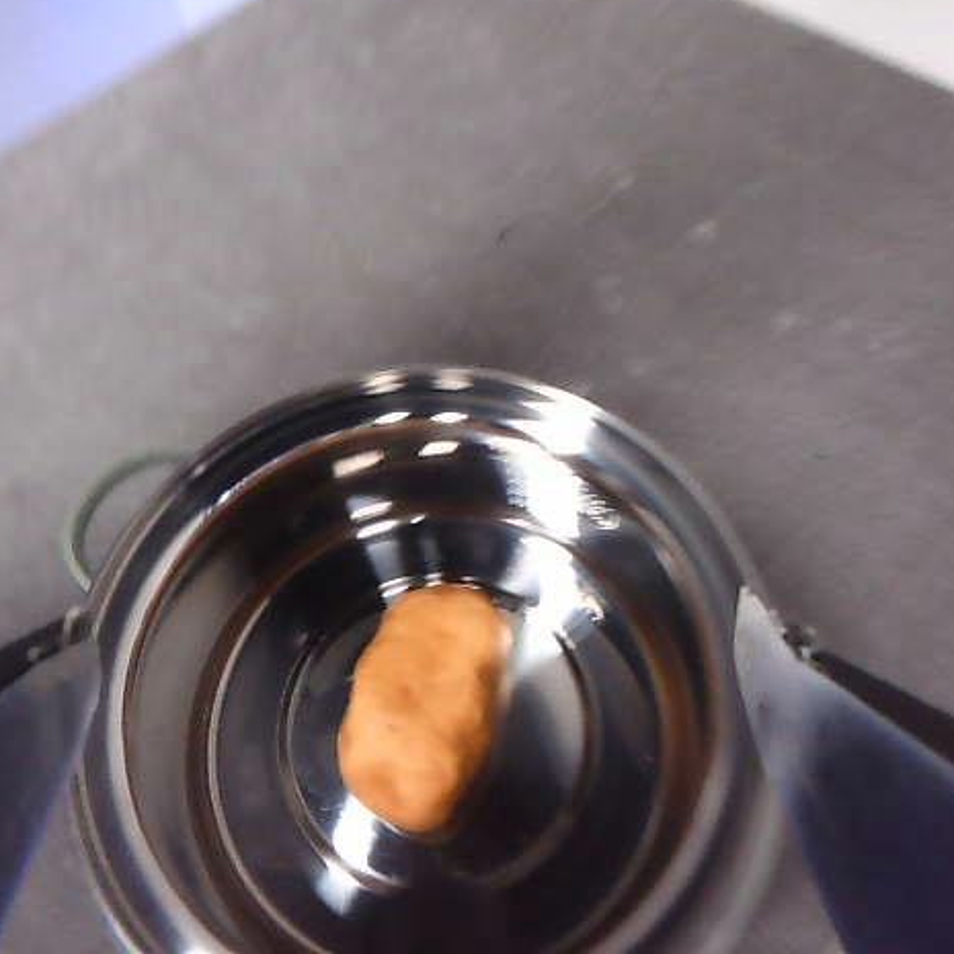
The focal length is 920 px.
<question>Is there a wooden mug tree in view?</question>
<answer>No</answer>
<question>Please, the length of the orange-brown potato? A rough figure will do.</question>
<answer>Around 9 centimetres</answer>
